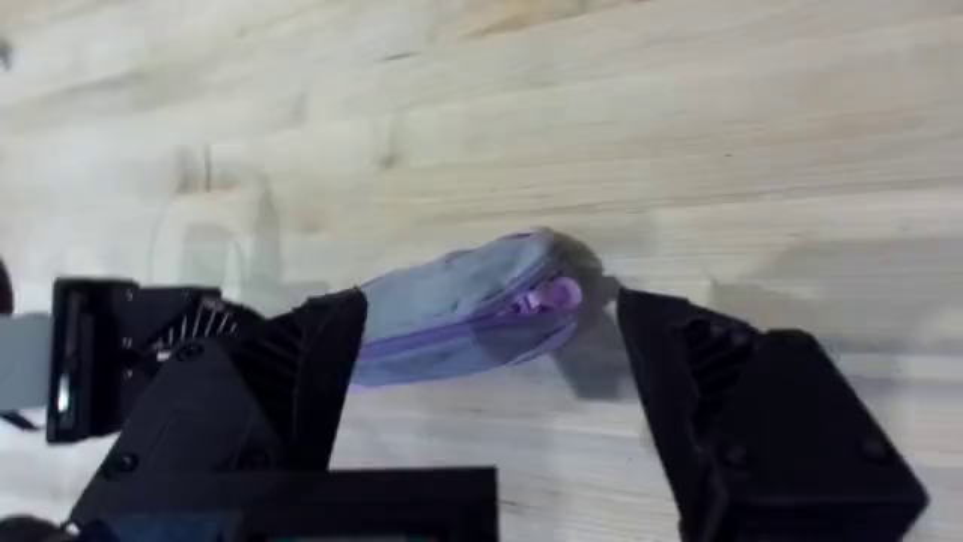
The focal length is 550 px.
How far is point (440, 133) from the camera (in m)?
0.42
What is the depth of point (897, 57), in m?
0.30
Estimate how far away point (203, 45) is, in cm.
52.5
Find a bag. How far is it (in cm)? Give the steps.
Location: (473, 310)
Opposite edges: (443, 258), (477, 371)
Size in the image = √((477 - 443)² + (371 - 258)²) = 118 px
Physical size ≈ 7.2 cm
Distance from the camera = focal length · physical size / size in the image = 550 · 7.2 / 118 = 33.6 cm
